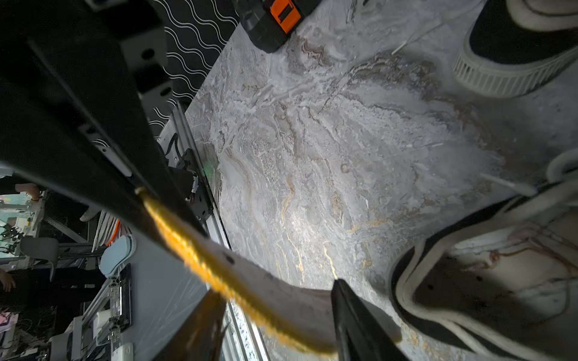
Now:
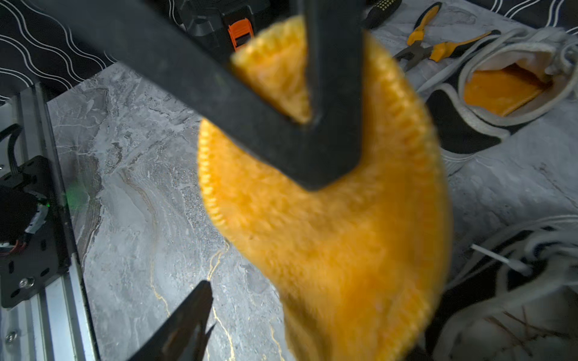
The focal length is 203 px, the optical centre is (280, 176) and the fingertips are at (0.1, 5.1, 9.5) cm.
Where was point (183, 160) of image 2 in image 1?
[258, 134]
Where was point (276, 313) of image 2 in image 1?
[327, 239]
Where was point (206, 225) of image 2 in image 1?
[278, 179]
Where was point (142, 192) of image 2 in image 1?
[238, 162]
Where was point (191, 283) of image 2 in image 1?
[273, 218]
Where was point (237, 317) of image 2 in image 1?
[302, 239]
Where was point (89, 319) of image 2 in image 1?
[226, 237]
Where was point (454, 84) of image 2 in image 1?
out of view
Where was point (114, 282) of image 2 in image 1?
[234, 217]
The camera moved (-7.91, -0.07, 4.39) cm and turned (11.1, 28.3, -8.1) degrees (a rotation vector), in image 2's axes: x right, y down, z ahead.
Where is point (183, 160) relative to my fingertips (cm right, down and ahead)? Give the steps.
Same point in image 1: (258, 134)
Lens distortion: small
With the camera's turn undone = (258, 134) rotated by (-11.1, -28.3, 8.1) degrees = (148, 159)
Parallax in x = 148 - 183 = -35 px
Pixels from centre = 148 - 280 = -132 px
Depth = (focal length * move right - pixels from centre * move ahead) / parallax = (203 * (-7.91) - (-132) * 4.39) / (-35) = (-1605.73 - (-579.48)) / (-35) = -1026.25 / (-35) = 29.3 cm
Right of the camera = (x - centre x) * depth / focal length = (183 - 280) * 29.3 / 203 = -14.0 cm
Down from the camera = (y - centre y) * depth / focal length = (160 - 176) * 29.3 / 203 = -2.3 cm
From the fingertips = (right, down, depth) - fingertips = (-14.0, -2.3, 29.3) - (0.1, 5.1, 9.5) = (-14.1, -7.4, 19.8) cm
Between the fingers? no
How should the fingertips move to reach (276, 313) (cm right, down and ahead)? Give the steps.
Same point in image 1: (327, 239)
Lens distortion: small
With the camera's turn undone = (327, 239) rotated by (-11.1, -28.3, 8.1) degrees = (211, 287)
Parallax in x = 211 - 276 = -65 px
Pixels from centre = 211 - 280 = -69 px
Depth = (focal length * move right - pixels from centre * move ahead) / parallax = (203 * (-7.91) - (-69) * 4.39) / (-65) = (-1605.73 - (-302.91)) / (-65) = -1302.82 / (-65) = 20.0 cm
Right of the camera ≈ -0.4 cm
Down from the camera ≈ 12.7 cm
From the fingertips = (right, down, depth) - fingertips = (-0.4, 12.7, 20.0) - (0.1, 5.1, 9.5) = (-0.5, 7.6, 10.5) cm
Between the fingers? no
